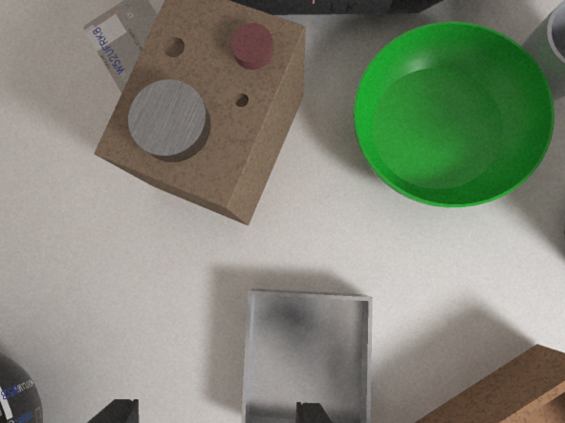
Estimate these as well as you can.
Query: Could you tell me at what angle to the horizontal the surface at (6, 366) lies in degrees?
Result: around 71 deg
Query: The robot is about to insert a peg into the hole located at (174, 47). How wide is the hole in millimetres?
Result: around 11 mm
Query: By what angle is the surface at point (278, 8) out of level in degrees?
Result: around 79 deg
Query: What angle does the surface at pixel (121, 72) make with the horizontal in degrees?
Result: around 0 deg
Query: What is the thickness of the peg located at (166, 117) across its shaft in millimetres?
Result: around 38 mm
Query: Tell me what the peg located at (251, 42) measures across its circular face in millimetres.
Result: around 21 mm
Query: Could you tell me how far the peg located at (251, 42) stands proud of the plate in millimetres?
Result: around 7 mm
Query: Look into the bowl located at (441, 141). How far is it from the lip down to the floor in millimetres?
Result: around 24 mm
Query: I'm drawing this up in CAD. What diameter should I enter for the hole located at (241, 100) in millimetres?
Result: around 7 mm
